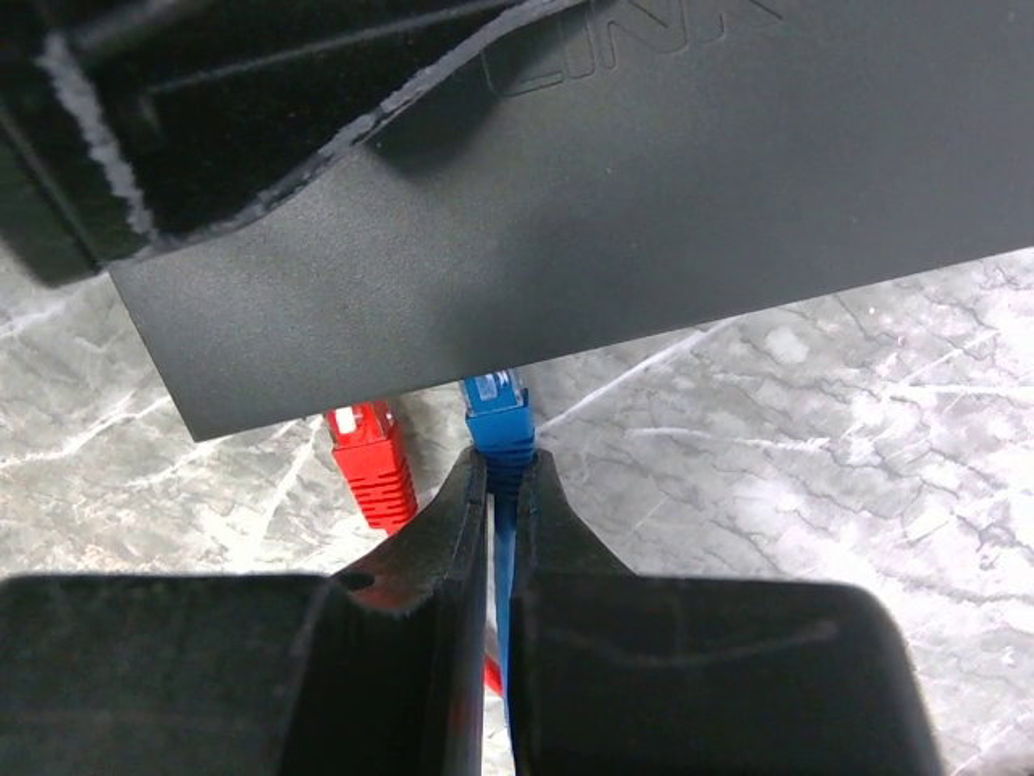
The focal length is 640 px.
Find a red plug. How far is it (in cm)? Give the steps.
Pixel: (364, 429)
Edges: (344, 475), (406, 462)
Size in pixels = √((406 - 344)² + (475 - 462)²) = 63 px
Physical size ≈ 1.4 cm
Depth = focal length × physical size / size in pixels = 640 × 1.4 / 63 = 14.2 cm
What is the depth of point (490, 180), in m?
0.10
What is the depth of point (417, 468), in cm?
15.2
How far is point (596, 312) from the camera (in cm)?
11.3
